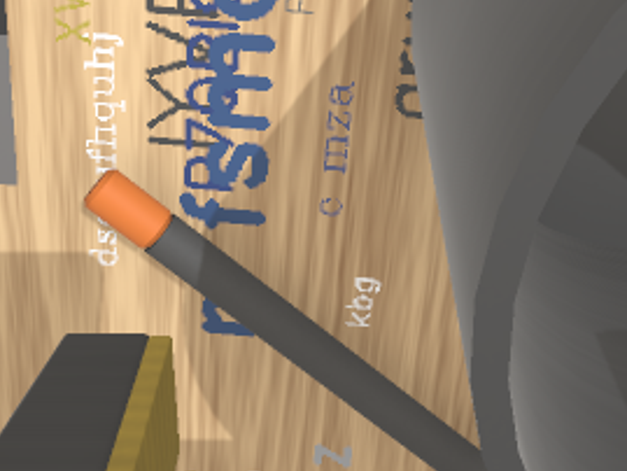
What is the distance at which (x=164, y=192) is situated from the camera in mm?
168

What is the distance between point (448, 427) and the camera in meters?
0.186

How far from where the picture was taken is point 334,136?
0.161m

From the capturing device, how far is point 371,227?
6.66 inches

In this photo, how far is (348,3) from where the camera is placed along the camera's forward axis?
0.488 ft

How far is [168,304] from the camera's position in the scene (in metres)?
0.180

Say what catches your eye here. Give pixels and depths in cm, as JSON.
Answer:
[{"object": "pen", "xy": [290, 332], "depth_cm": 17.1}]

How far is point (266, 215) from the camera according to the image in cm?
16.9

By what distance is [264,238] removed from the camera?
0.171m
